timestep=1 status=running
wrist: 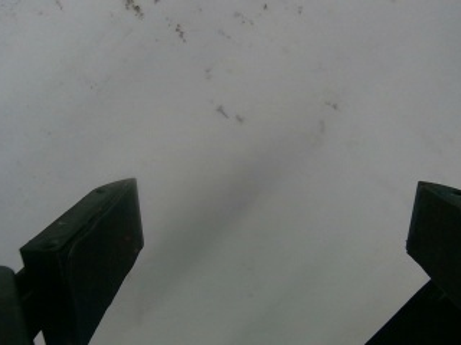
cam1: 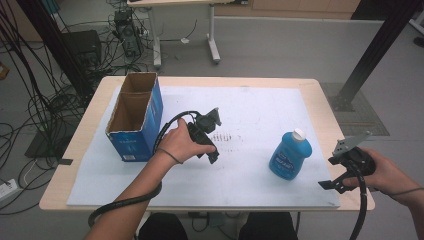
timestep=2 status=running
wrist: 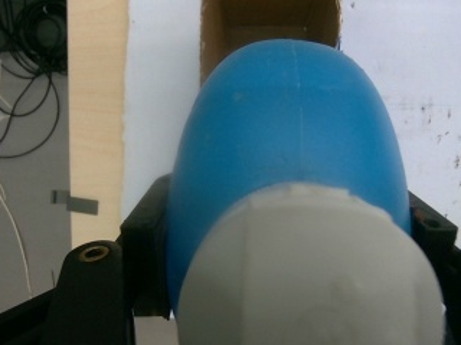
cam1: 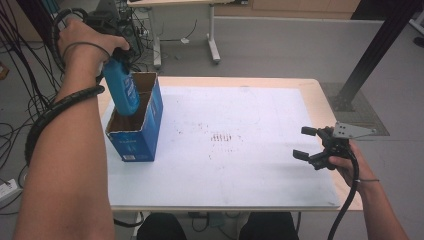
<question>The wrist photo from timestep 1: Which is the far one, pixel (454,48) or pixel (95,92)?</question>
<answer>pixel (454,48)</answer>
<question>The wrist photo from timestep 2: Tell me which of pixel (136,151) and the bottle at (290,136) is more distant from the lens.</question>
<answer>pixel (136,151)</answer>
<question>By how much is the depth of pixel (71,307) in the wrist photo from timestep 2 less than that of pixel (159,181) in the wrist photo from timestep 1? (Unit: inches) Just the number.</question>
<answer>4.8</answer>
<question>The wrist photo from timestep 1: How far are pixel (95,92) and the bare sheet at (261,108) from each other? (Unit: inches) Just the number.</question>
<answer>3.7</answer>
